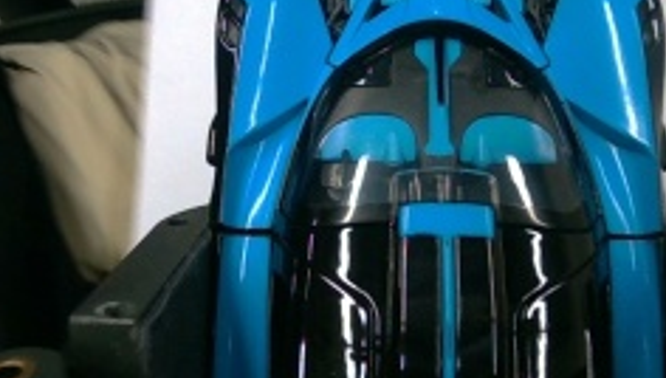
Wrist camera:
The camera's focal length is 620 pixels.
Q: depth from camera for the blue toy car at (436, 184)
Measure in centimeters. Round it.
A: 8
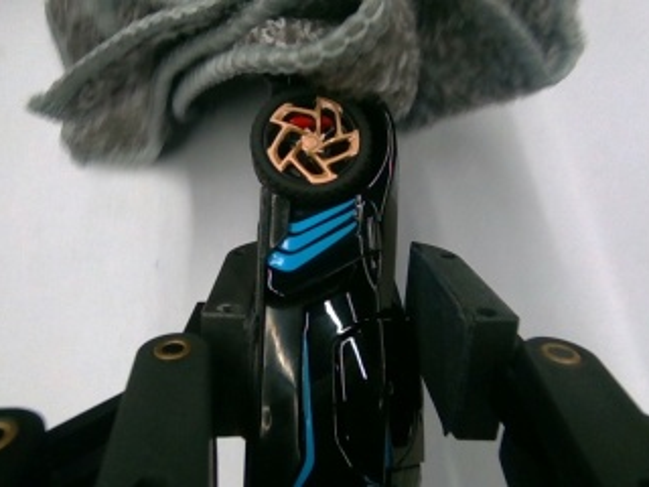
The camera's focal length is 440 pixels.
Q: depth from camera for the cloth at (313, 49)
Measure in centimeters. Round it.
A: 10
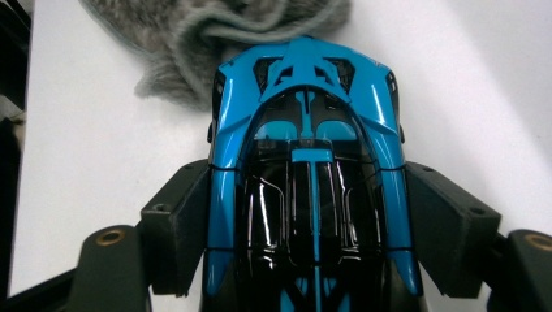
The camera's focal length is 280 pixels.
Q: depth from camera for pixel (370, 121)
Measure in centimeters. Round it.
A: 8
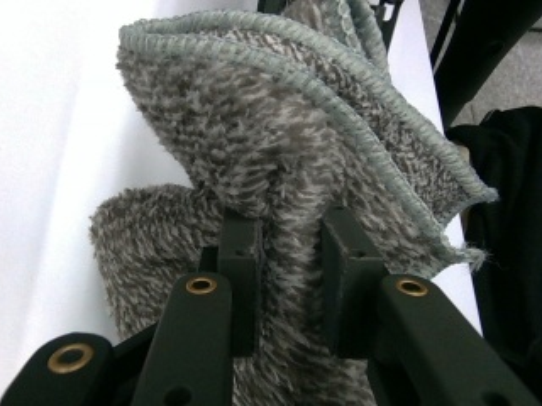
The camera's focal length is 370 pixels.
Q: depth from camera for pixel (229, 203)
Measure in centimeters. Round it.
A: 10
